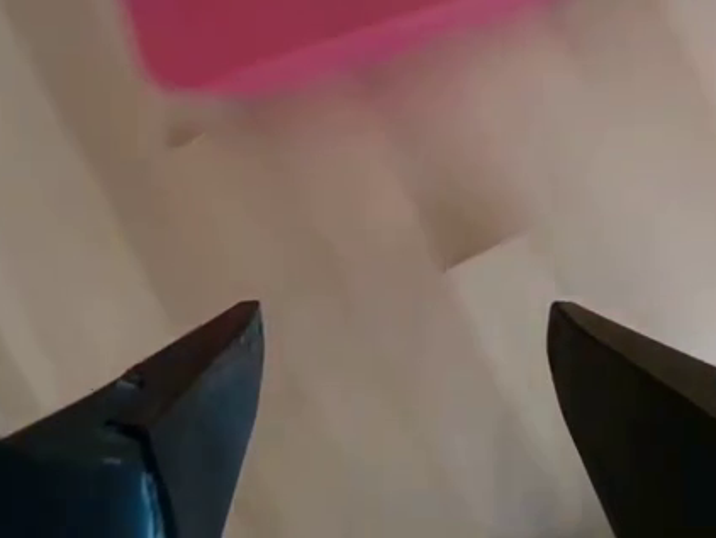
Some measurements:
The up/down move of the end effector in its own frame that lines it up with the pink tray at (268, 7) is 6.4 cm up.
From where the picture was taken, the pink tray is about 26.3 cm away.
